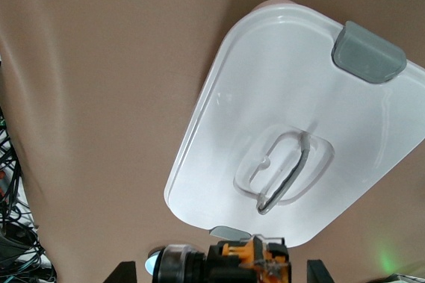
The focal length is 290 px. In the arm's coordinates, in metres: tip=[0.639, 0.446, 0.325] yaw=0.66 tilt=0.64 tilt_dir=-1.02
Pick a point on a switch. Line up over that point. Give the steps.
Switch: at (246, 280)
Going straight down, the gripper lands at: (221, 266)
Offset right in the image ~ 0.015 m
Offset up in the image ~ 0.000 m
Image right, in the arm's axes = (cos(yaw), sin(yaw)) = (cos(0.66), sin(0.66)) = (0.790, 0.613)
Image up, in the arm's axes = (-sin(yaw), cos(yaw)) = (-0.613, 0.790)
Move = offset right * image right + offset up * image up = 0.015 * (0.790, 0.613) + 0.000 * (-0.613, 0.790) = (0.012, 0.009) m
Target = tip + move = (0.639, 0.446) + (0.012, 0.009) = (0.651, 0.455) m
Distance to move = sqrt(0.012**2 + 0.009**2) = 0.015 m
Lined up before the move (within 0.02 m)? 0.015 < 0.02, so yes
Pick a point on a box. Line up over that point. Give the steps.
Box: at (299, 115)
Going straight down, the gripper lands at: (221, 266)
Offset right in the image ~ 0.059 m
Offset up in the image ~ -0.012 m (measured parallel to the ground, though from here the point appears above the landing spot)
Image right, in the arm's axes = (cos(yaw), sin(yaw)) = (cos(0.66), sin(0.66)) = (0.790, 0.613)
Image up, in the arm's axes = (-sin(yaw), cos(yaw)) = (-0.613, 0.790)
Move = offset right * image right + offset up * image up = 0.059 * (0.790, 0.613) + (-0.012) * (-0.613, 0.790) = (0.054, 0.027) m
Target = tip + move = (0.639, 0.446) + (0.054, 0.027) = (0.693, 0.473) m
Distance to move = sqrt(0.054**2 + 0.027**2) = 0.060 m
Lined up before the move (within 0.02 m)? 0.060 >= 0.02, so no
